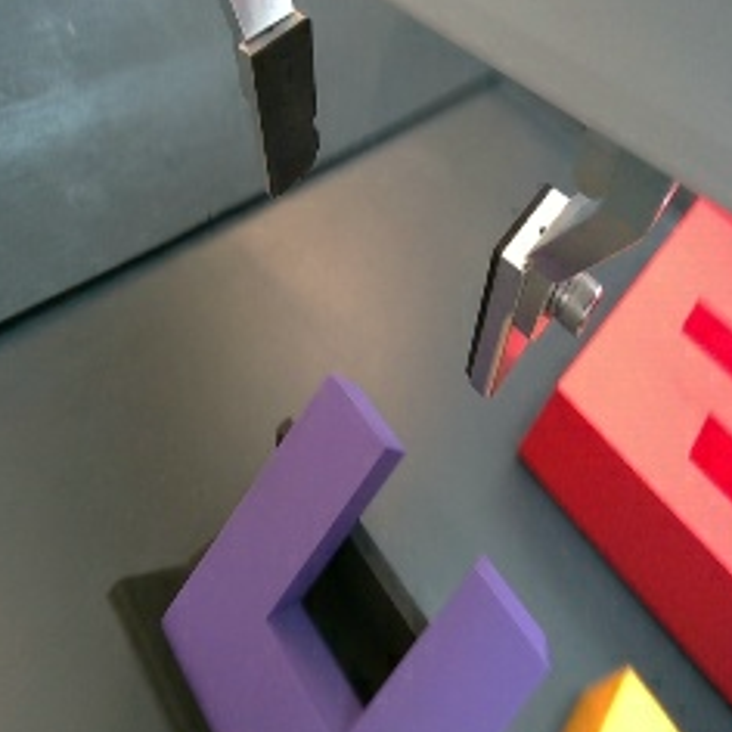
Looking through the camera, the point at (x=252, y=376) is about 28.1 cm away.
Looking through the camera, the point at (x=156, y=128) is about 30.1 cm away.
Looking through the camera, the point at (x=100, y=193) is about 28.2 cm away.
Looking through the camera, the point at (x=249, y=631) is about 17.2 cm away.
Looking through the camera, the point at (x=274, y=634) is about 17.0 cm away.
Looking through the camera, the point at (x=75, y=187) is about 27.5 cm away.
